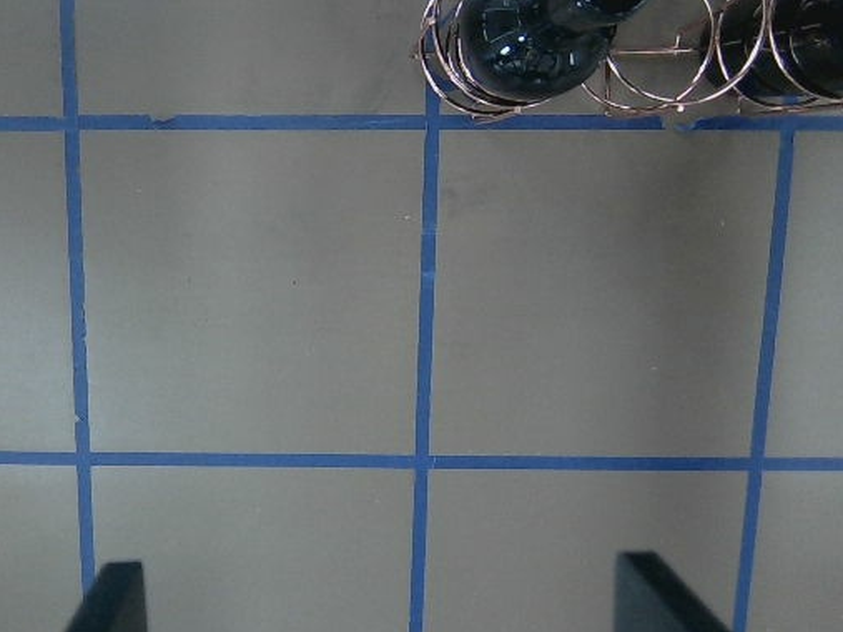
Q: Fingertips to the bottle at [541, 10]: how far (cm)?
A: 24.3
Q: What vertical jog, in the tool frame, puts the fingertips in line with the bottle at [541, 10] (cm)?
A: up: 15.7
